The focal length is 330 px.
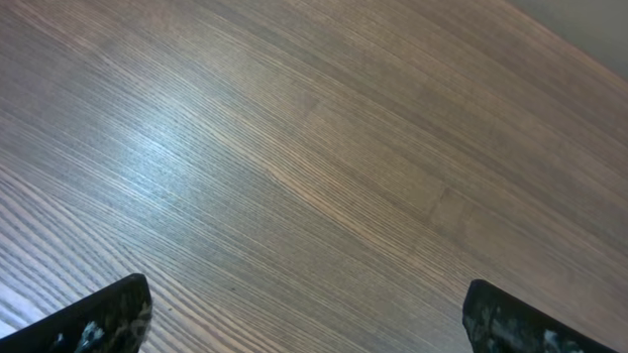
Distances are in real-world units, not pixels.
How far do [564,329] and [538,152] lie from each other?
39.2 cm

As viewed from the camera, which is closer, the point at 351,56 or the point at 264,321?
the point at 264,321

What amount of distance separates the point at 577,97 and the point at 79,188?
22.65 inches

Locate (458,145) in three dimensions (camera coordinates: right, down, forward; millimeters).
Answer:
(163, -35, 370)

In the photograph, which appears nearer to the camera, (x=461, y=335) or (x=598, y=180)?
(x=461, y=335)

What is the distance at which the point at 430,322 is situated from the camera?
0.313m

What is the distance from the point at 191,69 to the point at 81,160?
0.135m

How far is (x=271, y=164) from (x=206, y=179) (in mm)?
63

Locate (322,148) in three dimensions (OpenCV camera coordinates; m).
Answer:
(0.009, -0.028, 0.338)

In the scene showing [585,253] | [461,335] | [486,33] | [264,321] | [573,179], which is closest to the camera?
[264,321]

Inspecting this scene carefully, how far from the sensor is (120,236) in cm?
28.2

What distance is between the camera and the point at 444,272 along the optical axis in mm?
328

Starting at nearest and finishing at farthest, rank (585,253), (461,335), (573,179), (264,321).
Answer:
(264,321), (461,335), (585,253), (573,179)

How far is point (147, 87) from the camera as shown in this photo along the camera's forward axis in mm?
321

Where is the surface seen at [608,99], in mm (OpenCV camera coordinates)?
(387, -102, 430)

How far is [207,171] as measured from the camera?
1.019 feet

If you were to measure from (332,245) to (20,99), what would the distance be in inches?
12.57

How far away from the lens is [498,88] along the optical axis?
0.401m

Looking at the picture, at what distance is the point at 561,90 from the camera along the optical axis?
1.376 ft

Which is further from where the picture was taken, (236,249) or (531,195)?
(531,195)

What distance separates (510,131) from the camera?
1.273 feet

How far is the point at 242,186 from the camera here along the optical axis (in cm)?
31.4

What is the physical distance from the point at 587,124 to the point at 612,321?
0.231 meters
